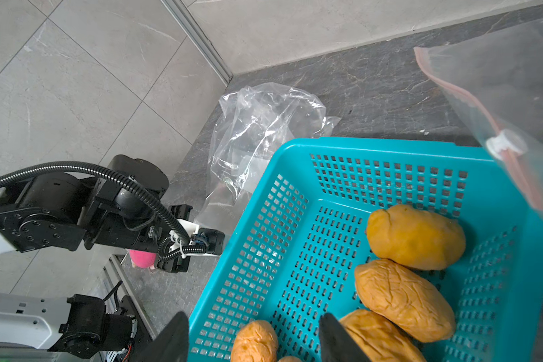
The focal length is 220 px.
[request] The teal perforated plastic basket @ (282, 279) is the target. Does the potato @ (415, 237) need to go farther from the camera or closer to it to reach it? Answer with one word. Return JSON.
[reply] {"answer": "farther"}
[request] is the teal perforated plastic basket @ (282, 279) left or right of the potato @ (415, 237) in this picture? Return JSON.
[reply] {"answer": "left"}
[request] Is the potato @ (415, 237) under 2 centimetres across? Return JSON.
[reply] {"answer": false}
